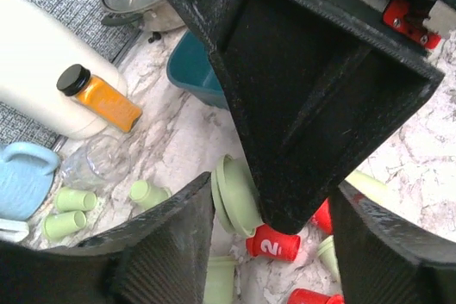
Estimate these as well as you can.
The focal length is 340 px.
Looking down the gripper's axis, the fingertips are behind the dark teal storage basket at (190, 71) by 274 millimetres.
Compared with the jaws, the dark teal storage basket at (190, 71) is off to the left.
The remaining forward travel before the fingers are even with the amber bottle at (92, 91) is 241 millimetres.
